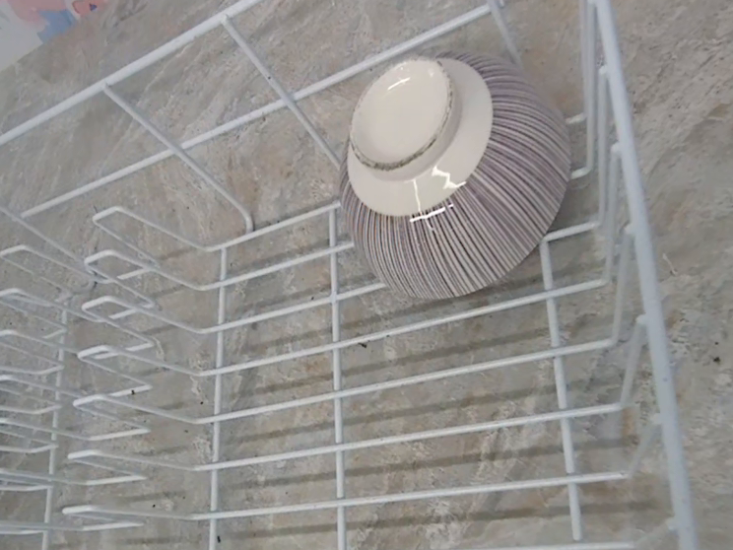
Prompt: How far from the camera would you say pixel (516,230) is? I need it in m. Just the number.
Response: 0.287

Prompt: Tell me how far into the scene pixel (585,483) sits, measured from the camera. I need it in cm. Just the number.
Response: 28.0

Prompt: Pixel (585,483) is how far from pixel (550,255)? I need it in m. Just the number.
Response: 0.098

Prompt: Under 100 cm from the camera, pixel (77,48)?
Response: yes

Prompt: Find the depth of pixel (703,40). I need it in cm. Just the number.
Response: 32.3

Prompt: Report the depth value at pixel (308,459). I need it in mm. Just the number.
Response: 356

